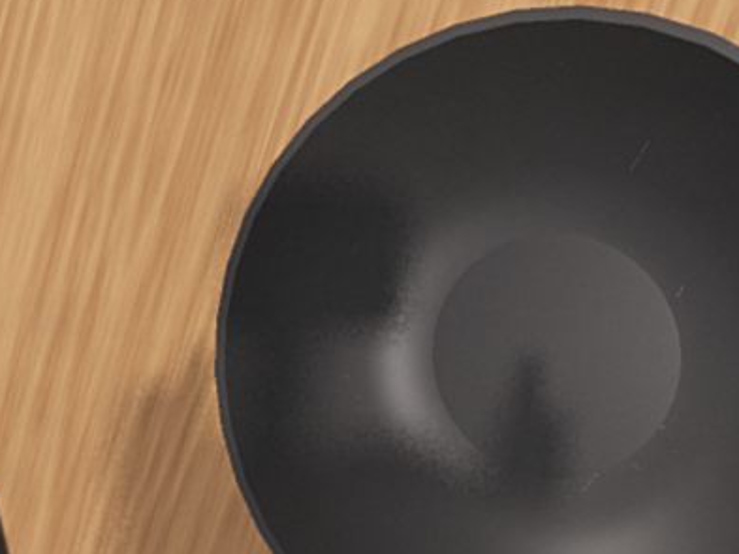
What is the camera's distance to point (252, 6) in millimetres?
244

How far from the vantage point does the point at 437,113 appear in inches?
7.49

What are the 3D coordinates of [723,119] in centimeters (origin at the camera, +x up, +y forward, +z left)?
(3.7, 16.2, -8.2)

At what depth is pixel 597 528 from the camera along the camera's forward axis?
0.192 m

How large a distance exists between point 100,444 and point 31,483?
0.036 metres

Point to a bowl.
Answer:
[574,363]

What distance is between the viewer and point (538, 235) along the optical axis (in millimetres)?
204

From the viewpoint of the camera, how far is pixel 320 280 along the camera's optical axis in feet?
0.681

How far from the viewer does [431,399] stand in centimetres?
21.5

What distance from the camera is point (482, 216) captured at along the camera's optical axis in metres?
0.209

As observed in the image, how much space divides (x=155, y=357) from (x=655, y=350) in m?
0.167

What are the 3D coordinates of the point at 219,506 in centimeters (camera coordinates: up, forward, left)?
(-7.9, 24.7, 5.1)

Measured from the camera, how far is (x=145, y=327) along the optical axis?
0.847 ft
